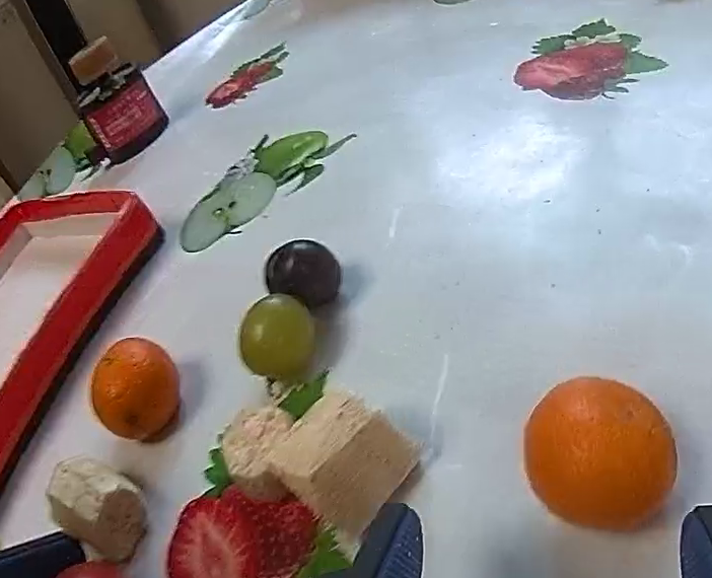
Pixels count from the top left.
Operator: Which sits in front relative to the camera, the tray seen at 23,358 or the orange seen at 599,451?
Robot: orange
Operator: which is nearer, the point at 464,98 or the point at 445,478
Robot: point at 445,478
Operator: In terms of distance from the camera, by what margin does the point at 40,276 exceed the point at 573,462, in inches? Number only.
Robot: 9.9
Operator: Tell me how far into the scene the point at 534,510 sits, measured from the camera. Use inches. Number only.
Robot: 5.6
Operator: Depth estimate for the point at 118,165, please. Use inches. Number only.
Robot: 17.9
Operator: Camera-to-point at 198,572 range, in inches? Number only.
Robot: 6.8
